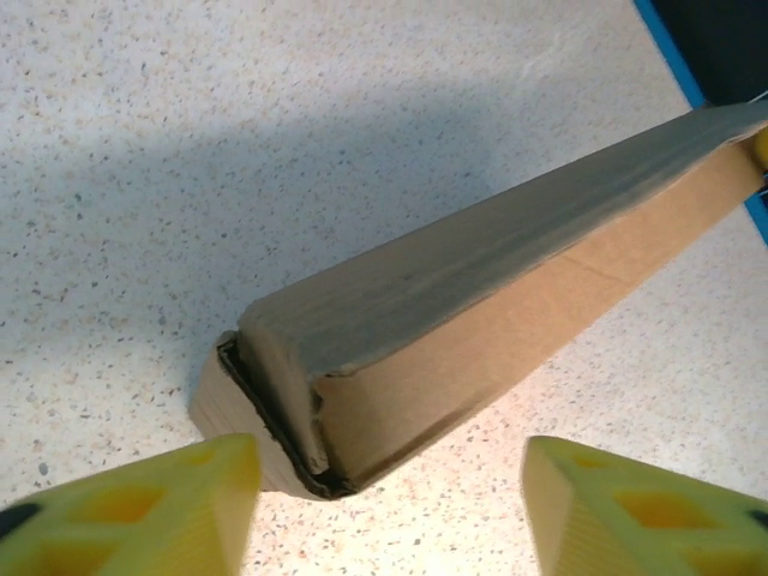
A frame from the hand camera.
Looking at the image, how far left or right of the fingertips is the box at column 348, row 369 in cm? left by 0.8cm
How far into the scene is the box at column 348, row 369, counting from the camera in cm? 9.3cm
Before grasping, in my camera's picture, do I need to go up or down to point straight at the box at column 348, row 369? up
